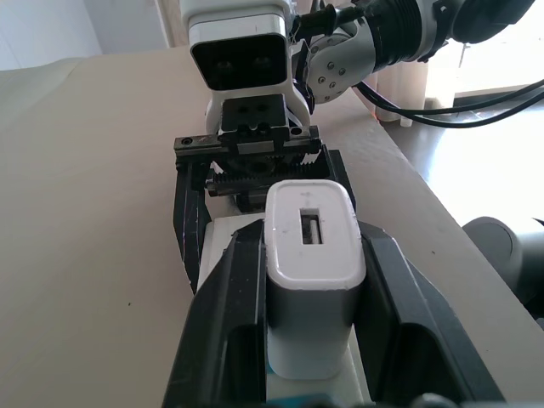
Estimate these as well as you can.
Q: distance between the white charger seen at x=310, y=280 and point x=530, y=277? I need it in cm. Digits only.
30.1
Q: distance between point x=322, y=49 and point x=218, y=161? I need it in cm. Digits only.
12.8
Q: distance between point x=6, y=169 and point x=335, y=376? I need it in cm. Digits only.
34.0
Q: distance between point x=229, y=290 and point x=282, y=104? I need it in cm. Digits only.
13.0
What distance separates the white charger seen at x=310, y=280 from the camera? I need it in cm. Digits only.
7.1
depth from camera for point x=229, y=290
I need it in cm. Digits only.
6.7
Point x=6, y=169 is how far from the camera? I need it in cm. Digits only.
29.9
